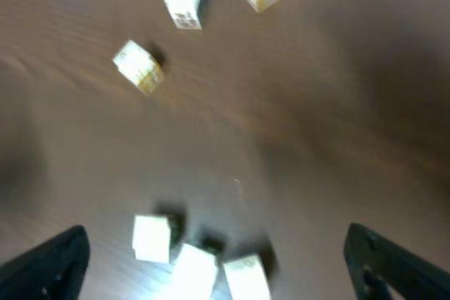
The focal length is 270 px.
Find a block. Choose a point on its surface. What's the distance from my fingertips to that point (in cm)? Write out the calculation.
Where the fingertips would meet: at (211, 248), depth ~ 9.5 cm
Block: at (137, 65), depth ~ 27.0 cm
Ahead = object depth - fingertip depth = 27.0 - 9.5 = 17.5 cm
Right of the fingertips ~ -7.4 cm
Down from the fingertips ~ -11.8 cm
Straight-line distance = sqrt(ahead**2 + right**2 + down**2) = sqrt(17.5**2 + (-7.4)**2 + (-11.8)**2) = 22.4 cm
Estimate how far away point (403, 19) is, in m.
0.265
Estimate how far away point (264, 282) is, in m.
0.214
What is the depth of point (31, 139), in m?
0.310
